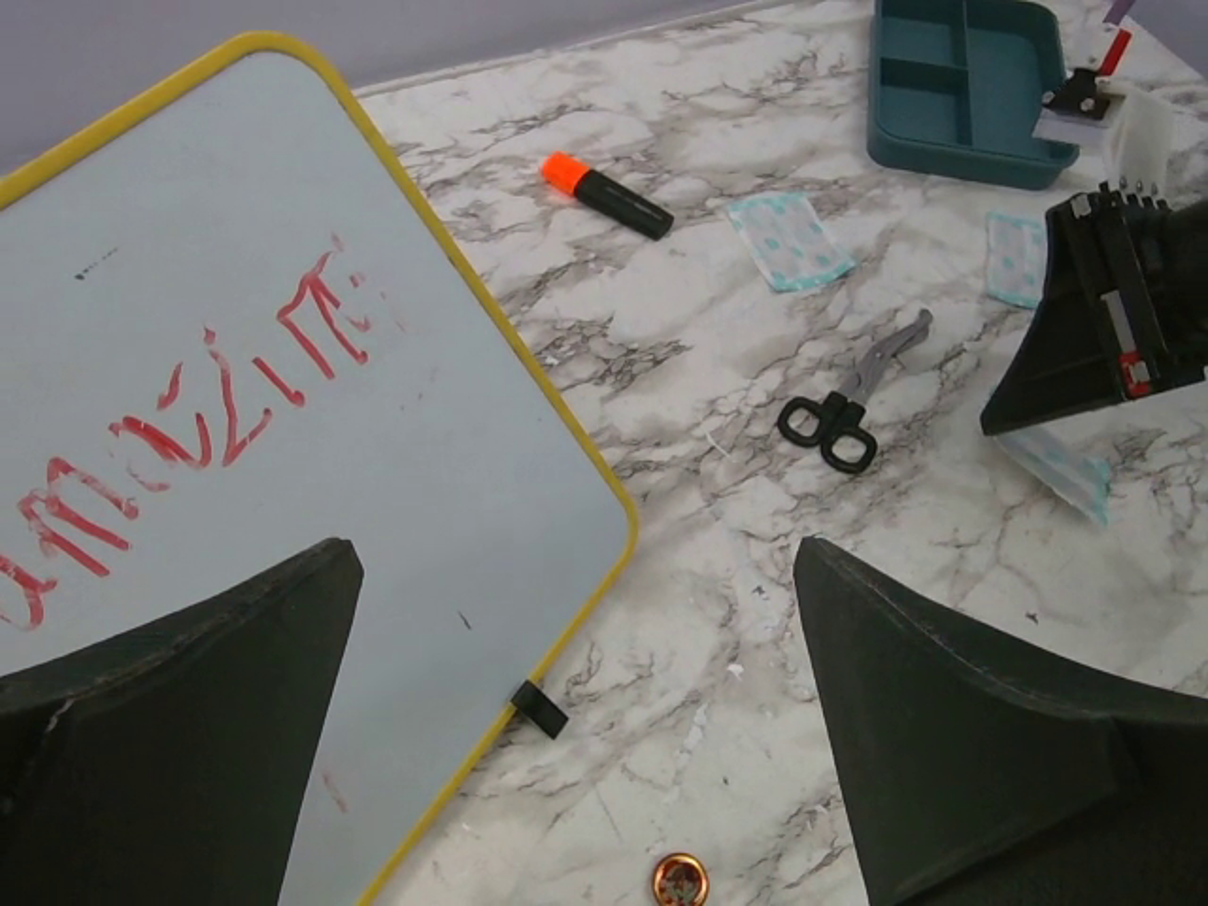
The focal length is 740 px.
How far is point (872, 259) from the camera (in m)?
0.531
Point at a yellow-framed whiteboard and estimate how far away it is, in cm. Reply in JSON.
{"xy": [227, 378], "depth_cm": 25.2}
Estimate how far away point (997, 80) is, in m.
0.634
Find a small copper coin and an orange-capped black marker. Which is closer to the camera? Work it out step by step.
Small copper coin: pixel (680, 878), depth ≈ 34.0 cm
Orange-capped black marker: pixel (606, 197), depth ≈ 53.3 cm
Depths: 34.0 < 53.3
Closer: small copper coin
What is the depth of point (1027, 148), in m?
0.594
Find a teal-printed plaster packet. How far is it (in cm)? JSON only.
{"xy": [1061, 472], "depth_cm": 45.1}
